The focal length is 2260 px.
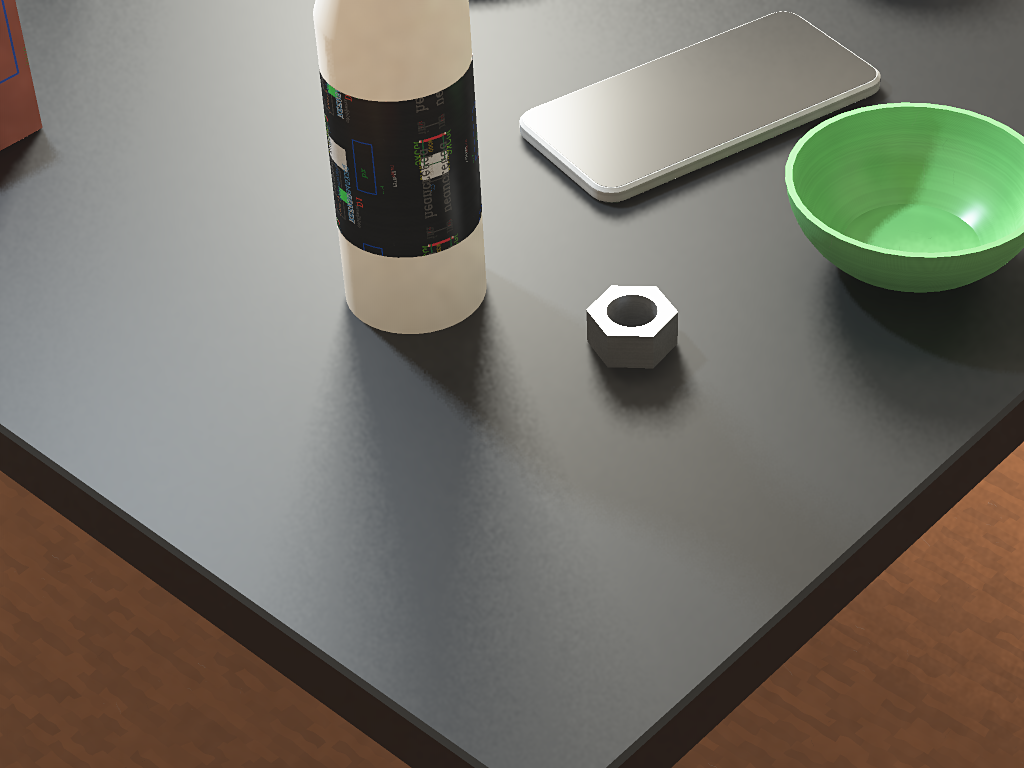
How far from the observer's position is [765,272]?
3.135 feet

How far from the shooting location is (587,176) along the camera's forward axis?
100.0cm

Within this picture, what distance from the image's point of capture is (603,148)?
1.015 meters

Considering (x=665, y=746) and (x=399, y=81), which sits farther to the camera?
(x=399, y=81)

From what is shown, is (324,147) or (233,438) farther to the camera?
(324,147)

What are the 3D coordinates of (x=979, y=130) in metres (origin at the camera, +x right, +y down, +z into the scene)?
(0.200, -0.109, 0.968)

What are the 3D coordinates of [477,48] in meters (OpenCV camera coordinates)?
(-0.017, -0.163, 1.097)

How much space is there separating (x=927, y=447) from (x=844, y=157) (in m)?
0.164

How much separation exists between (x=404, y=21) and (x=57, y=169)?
0.259 m

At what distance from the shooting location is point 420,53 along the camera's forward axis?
2.782 ft

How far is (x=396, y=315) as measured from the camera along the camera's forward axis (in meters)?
0.929

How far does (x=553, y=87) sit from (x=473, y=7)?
0.084 m

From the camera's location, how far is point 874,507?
84.6 cm

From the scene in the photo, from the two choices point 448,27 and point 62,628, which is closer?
point 448,27

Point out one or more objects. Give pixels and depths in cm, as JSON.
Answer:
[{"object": "phone", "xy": [697, 105], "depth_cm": 103.8}, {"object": "nut", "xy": [632, 326], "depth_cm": 93.2}]

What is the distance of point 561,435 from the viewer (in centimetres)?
88.3

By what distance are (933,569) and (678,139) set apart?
0.997 metres

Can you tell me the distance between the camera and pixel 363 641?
805 millimetres
